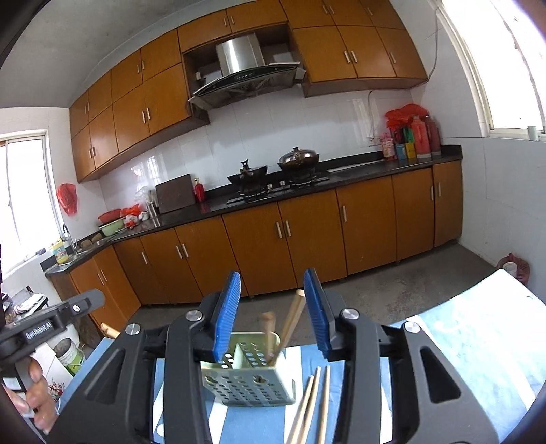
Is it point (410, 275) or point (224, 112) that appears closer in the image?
point (410, 275)

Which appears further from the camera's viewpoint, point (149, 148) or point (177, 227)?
point (149, 148)

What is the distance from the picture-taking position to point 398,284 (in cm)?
126.7

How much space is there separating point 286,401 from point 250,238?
1.194 meters

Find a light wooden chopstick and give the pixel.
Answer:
[293, 317]

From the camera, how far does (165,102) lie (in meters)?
1.346

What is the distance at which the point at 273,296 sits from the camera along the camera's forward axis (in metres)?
1.591

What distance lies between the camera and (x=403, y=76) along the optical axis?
1.175 meters

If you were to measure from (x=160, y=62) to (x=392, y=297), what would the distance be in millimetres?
2569

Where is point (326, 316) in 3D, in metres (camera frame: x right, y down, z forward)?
(0.023, 0.041, 0.083)

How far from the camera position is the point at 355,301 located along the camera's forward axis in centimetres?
127.0

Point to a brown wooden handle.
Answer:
[268, 328]

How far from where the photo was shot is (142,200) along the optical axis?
1.917m

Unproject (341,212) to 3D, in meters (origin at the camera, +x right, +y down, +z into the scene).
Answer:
(0.453, -0.061, 1.335)

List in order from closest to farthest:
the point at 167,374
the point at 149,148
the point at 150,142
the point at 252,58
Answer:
1. the point at 167,374
2. the point at 252,58
3. the point at 150,142
4. the point at 149,148

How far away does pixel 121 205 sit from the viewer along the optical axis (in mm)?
2038

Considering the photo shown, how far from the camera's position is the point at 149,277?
5.215 ft

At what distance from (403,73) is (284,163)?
4.349 feet

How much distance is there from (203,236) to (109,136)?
140.2 cm
